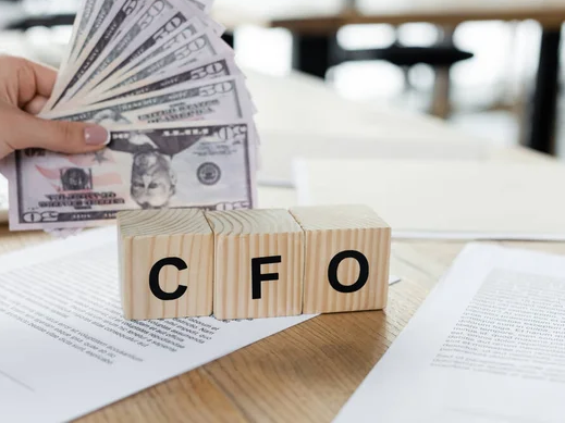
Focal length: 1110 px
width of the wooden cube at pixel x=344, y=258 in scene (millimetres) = 47
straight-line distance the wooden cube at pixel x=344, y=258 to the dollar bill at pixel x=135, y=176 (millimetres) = 164
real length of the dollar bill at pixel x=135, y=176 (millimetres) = 155
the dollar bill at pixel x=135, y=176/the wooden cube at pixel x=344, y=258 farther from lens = dollar bill
